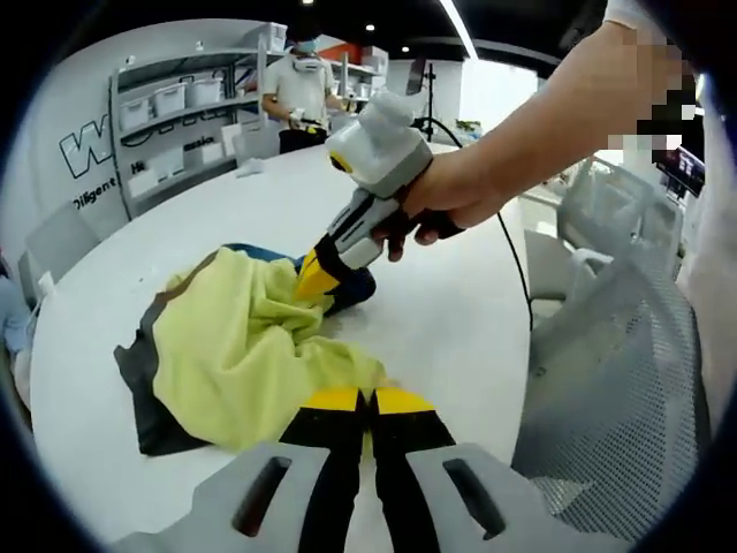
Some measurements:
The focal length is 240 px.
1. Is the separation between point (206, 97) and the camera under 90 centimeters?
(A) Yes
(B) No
B
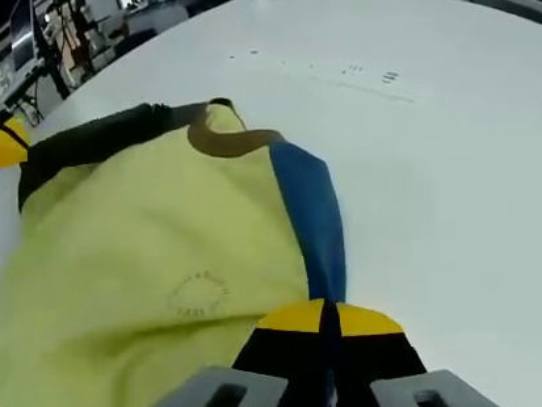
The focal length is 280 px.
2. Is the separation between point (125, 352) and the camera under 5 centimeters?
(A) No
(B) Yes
A
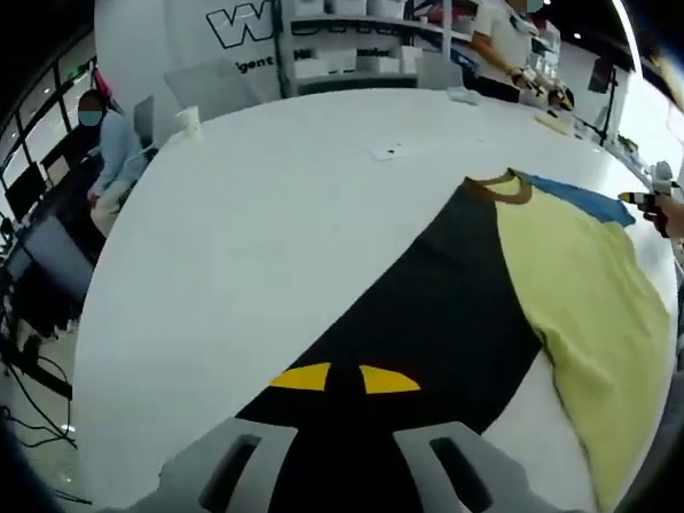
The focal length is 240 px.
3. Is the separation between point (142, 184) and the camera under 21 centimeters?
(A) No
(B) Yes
A
